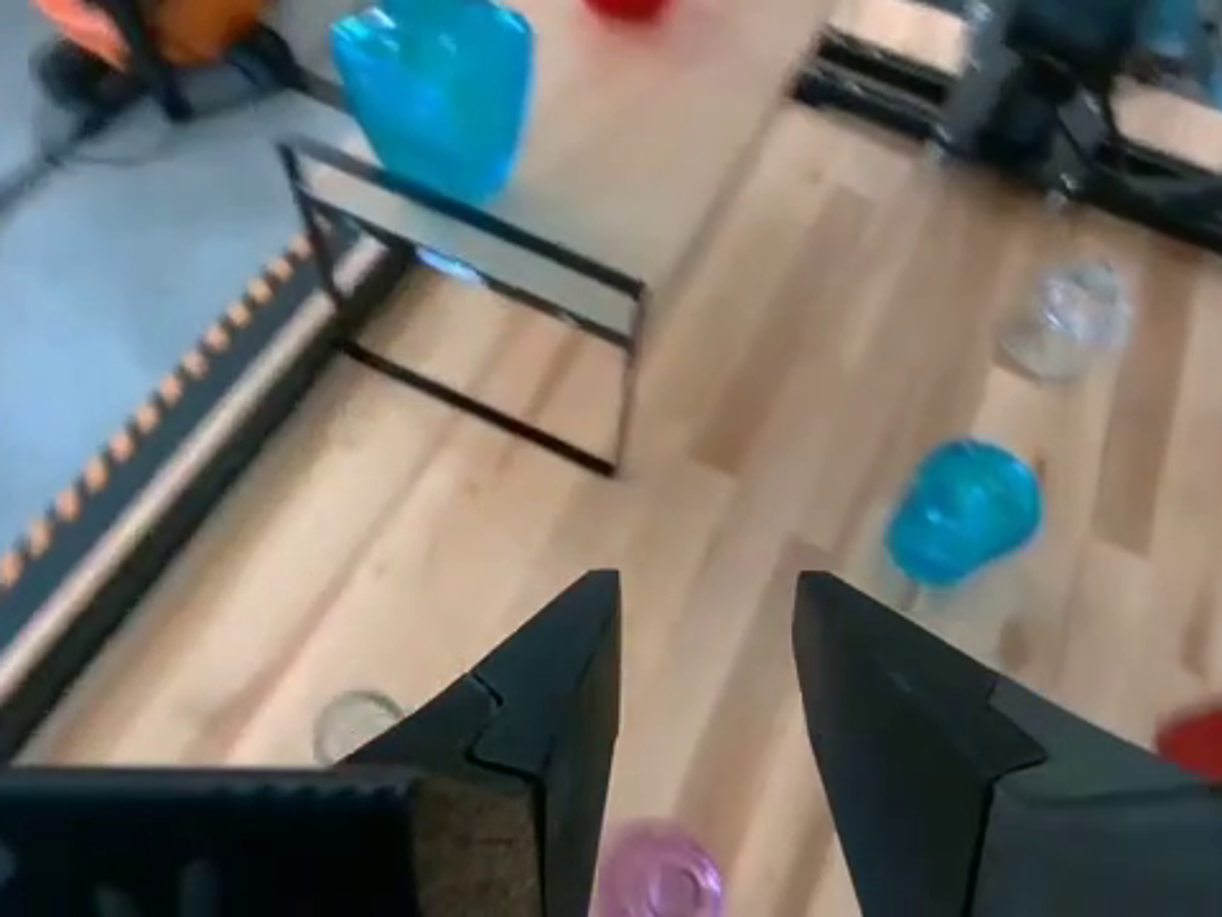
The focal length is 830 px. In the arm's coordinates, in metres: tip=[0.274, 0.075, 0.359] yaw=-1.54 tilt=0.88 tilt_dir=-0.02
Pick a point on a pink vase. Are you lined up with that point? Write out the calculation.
Pink vase: pixel (663, 877)
Where the gripper would land, going straight down: (621, 860)
Gap right in the picture ≈ 0.022 m
Gap up in the picture ≈ -0.009 m
Picture right, in the arm's axes = (cos(yaw), sin(yaw)) = (cos(-1.54), sin(-1.54)) = (0.031, -1.000)
Picture up, in the arm's axes = (-sin(yaw), cos(yaw)) = (1.000, 0.031)
Move = gap right · picture right + gap up · picture up = 0.022 · (0.031, -1.000) + (-0.009) · (1.000, 0.031) = (-0.008, -0.022) m
Target = tip + move = (0.274, 0.075) + (-0.008, -0.022) = (0.266, 0.053) m
Distance to move = √((-0.008)² + (-0.022)²) = 0.023 m
Lined up (within 0.02 m)? 0.023 ≥ 0.02, so no
